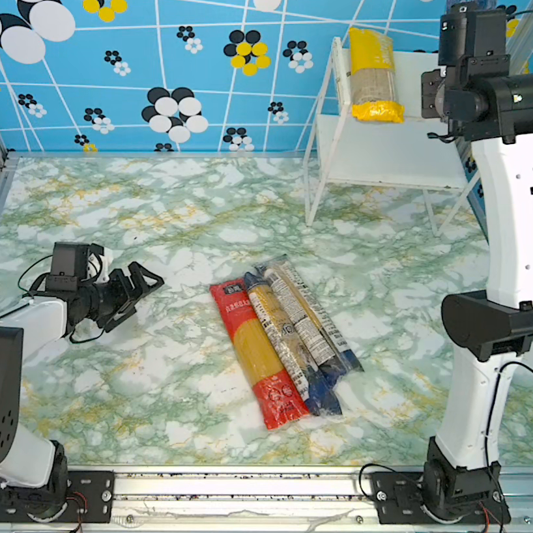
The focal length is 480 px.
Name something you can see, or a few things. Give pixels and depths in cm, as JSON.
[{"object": "yellow spaghetti bag", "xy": [374, 97], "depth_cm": 80.0}, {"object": "red spaghetti bag", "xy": [272, 387], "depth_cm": 82.5}, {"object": "clear striped spaghetti bag", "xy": [320, 338], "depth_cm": 88.6}, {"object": "white two-tier shelf", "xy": [388, 156], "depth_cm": 104.3}, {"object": "dark blue clear spaghetti bag", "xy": [306, 371], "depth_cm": 83.2}]
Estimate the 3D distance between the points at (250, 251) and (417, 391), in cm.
40.9
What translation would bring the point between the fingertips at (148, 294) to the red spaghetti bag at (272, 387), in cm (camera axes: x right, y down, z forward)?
22.4, 14.0, -10.2
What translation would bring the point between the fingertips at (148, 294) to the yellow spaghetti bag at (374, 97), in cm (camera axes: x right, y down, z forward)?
39.0, -35.3, -12.7
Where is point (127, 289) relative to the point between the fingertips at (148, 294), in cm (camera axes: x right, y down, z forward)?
-2.6, -2.7, -9.4
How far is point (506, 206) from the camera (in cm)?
49.5
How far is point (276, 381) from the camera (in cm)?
82.9
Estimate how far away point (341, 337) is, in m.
0.902
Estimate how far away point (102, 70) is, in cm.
108.5
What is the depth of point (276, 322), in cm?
88.8
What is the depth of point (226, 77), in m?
1.099
